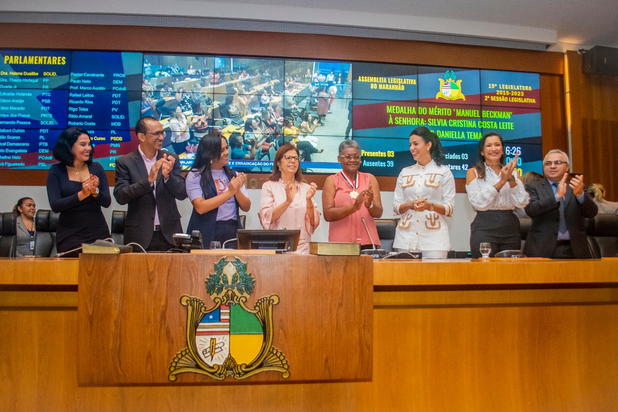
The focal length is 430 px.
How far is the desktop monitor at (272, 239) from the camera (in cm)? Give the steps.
Opposite edges: (237, 240), (299, 240)
Physical size across the line of sight ≈ 23.5 cm
Apparent size = 299 - 237 = 62 px
Distance from the camera = focal length × physical size / apparent size = 430 × 23.5 / 62 = 163.0 cm
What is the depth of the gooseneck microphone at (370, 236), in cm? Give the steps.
Opposite edges: (361, 218), (375, 250)
Physical size across the line of sight ≈ 17.2 cm
Apparent size = √((375 - 361)² + (250 - 218)²) = 35 px
Distance from the camera = focal length × physical size / apparent size = 430 × 17.2 / 35 = 211.3 cm
